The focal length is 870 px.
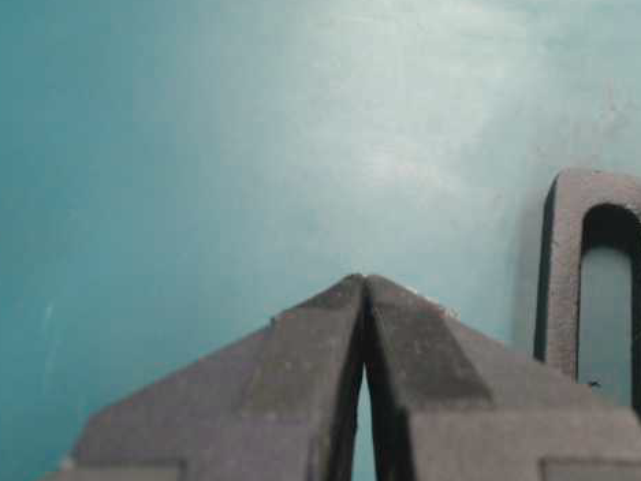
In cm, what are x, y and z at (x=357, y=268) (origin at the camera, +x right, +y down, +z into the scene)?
(1.0, 0.7, 22.9)

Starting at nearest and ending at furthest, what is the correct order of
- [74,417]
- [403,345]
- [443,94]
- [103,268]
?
1. [403,345]
2. [74,417]
3. [103,268]
4. [443,94]

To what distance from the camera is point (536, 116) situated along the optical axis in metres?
0.266

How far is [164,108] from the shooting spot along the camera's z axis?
0.261 meters

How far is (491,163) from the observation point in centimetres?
25.4

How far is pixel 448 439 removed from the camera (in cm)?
7.8

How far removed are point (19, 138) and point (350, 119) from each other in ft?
0.314

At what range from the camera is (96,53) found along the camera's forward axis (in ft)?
0.897

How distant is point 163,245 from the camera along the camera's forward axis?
231mm

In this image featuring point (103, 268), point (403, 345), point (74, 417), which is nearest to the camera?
point (403, 345)

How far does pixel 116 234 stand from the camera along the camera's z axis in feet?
0.763

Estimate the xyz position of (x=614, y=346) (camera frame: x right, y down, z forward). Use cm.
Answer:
(7.5, 2.7, 21.9)

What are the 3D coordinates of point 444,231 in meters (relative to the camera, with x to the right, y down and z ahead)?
(0.034, -0.002, 0.238)

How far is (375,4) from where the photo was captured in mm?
294

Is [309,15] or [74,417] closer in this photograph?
[74,417]

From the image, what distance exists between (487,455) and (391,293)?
0.201 ft

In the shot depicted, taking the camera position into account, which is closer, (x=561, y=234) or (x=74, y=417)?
(x=74, y=417)

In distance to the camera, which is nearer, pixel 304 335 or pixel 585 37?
pixel 304 335

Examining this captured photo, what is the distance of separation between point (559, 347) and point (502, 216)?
0.155ft

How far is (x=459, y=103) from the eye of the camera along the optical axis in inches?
10.54

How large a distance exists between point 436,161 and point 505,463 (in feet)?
0.603

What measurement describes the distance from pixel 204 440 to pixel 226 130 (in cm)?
18.5

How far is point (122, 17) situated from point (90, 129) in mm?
50
